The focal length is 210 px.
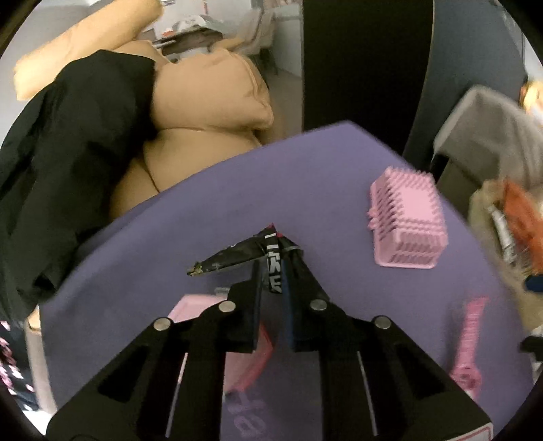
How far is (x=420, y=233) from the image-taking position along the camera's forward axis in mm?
116

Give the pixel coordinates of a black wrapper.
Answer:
[238,256]

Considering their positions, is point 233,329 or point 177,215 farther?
point 177,215

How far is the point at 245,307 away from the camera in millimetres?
79

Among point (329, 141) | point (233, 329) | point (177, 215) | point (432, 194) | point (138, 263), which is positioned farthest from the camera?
point (329, 141)

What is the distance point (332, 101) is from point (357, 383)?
0.606 metres

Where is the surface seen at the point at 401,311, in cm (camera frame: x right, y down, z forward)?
(9.5, 6.9, 11.7)

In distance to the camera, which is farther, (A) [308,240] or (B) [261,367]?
(A) [308,240]

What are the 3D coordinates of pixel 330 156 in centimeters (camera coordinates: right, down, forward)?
(6.7, -6.6, 21.8)

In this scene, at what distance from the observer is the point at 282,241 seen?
0.448ft

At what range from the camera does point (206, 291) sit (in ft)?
0.482

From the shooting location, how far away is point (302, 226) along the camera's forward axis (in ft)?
0.559

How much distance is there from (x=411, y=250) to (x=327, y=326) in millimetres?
101

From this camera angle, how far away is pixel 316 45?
16.84 inches

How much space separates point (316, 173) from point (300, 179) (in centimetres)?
1.9

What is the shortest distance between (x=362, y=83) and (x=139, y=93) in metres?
0.457

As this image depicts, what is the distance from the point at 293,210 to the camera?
181 mm

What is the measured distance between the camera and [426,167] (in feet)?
1.139
